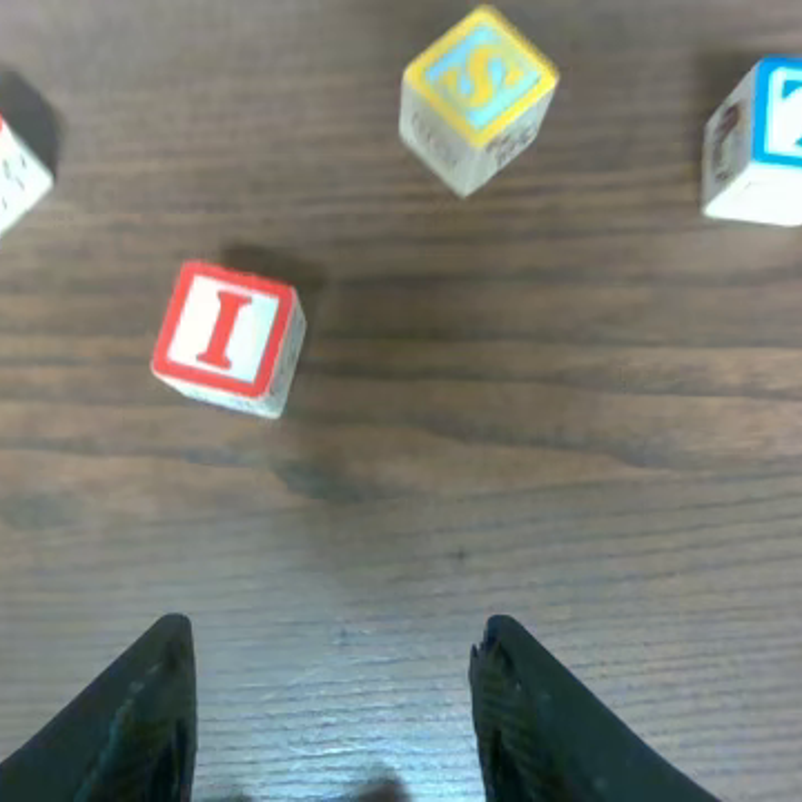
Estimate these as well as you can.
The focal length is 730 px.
For the TCP to aim directly at the block at (796, 125), the required in-plane correction is 11.7cm to the right and 5.5cm up.
The scene depth at the block at (796, 125) is 17.8cm.
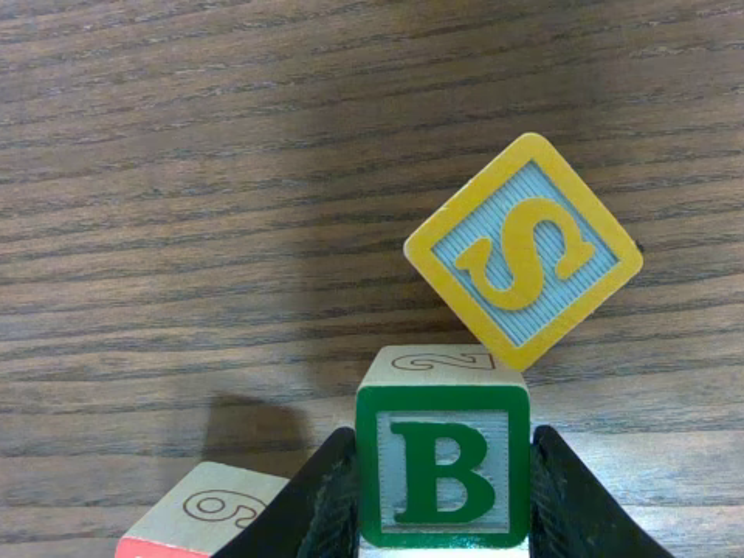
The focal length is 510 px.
For the TCP to aim directly at the wooden cube at (442, 409), the required in-plane correction is 0.2cm to the right and 1.6cm up.
The scene depth at the wooden cube at (442, 409) is 8.3cm.
